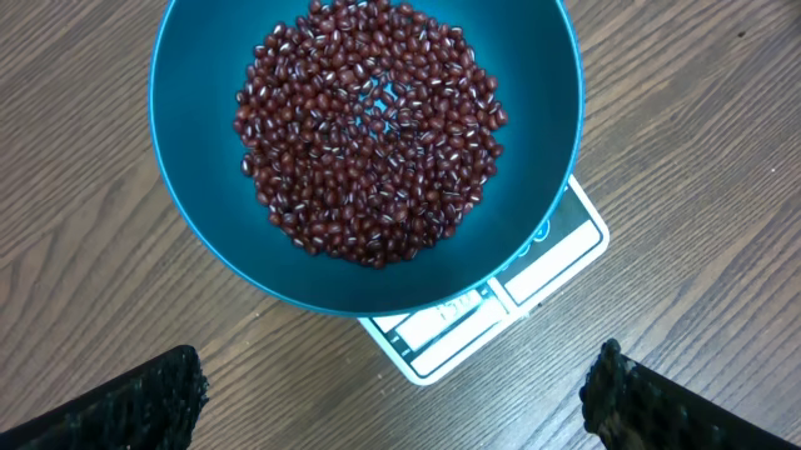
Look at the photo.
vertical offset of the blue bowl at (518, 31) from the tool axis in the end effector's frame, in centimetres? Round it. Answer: Up 7cm
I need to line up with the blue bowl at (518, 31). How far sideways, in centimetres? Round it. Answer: Right 5cm
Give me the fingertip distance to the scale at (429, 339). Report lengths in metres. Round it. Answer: 0.16m
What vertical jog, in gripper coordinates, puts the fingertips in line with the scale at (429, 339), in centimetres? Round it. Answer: Down 10cm
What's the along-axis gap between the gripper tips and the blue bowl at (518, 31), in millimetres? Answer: 131mm
